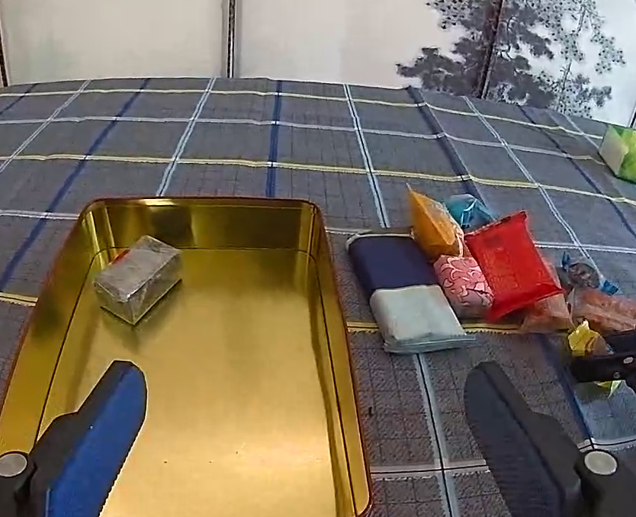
the toffee tin at pixel column 187, row 516 ↔ the point at column 152, row 200 distance - 9 inches
the toffee tin at pixel column 187, row 516 depth value - 8 inches
the point at column 412, row 499 camera range - 9 inches
